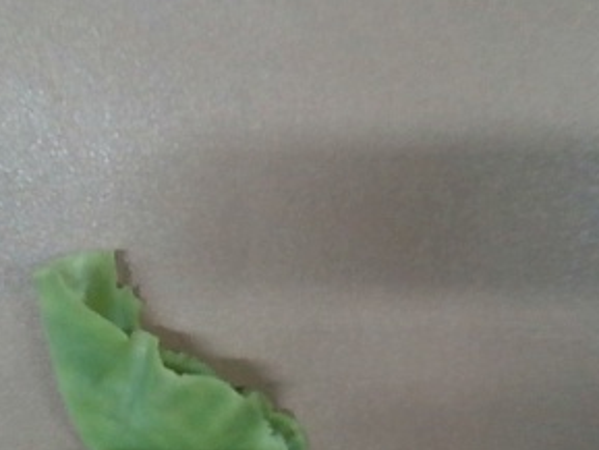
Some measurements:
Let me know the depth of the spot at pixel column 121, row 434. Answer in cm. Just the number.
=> 15.6
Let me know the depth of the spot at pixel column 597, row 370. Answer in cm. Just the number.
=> 16.5
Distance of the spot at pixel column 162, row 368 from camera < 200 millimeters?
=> Yep.
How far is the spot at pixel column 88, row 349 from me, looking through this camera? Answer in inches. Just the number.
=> 6.0
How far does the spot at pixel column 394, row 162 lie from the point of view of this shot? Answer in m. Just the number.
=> 0.164
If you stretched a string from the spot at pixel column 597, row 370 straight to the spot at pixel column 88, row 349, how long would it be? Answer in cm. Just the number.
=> 10.4
